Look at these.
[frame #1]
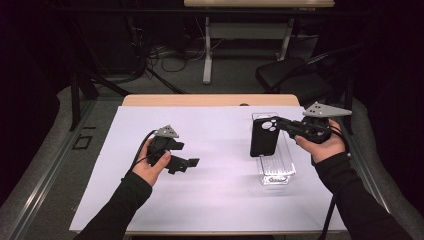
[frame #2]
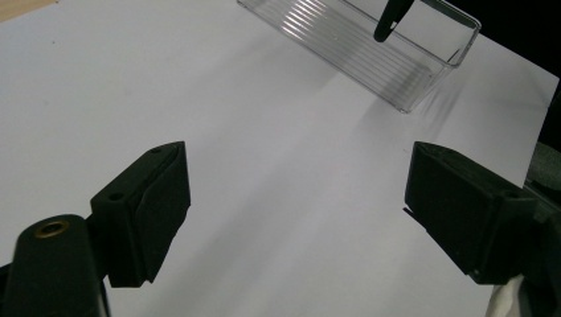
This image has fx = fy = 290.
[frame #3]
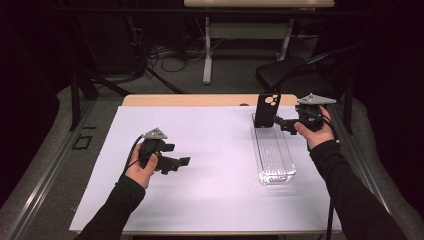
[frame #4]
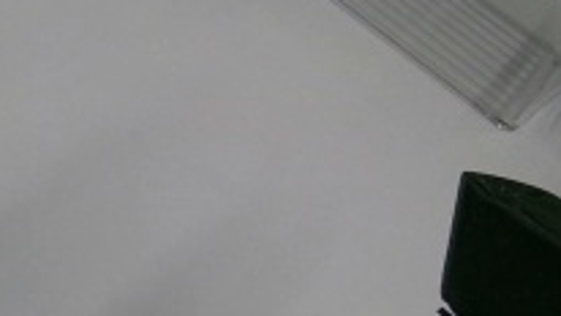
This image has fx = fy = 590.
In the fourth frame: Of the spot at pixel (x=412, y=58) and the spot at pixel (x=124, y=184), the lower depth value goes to the spot at pixel (x=124, y=184).
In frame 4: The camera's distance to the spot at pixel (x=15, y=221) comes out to 21 centimeters.
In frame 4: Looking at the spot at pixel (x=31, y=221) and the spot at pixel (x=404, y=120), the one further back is the spot at pixel (x=404, y=120).
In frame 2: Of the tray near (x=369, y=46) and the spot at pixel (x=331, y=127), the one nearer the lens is the spot at pixel (x=331, y=127).
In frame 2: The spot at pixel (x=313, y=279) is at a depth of 22 centimeters.
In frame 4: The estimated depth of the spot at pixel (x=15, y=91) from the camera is 24 centimeters.
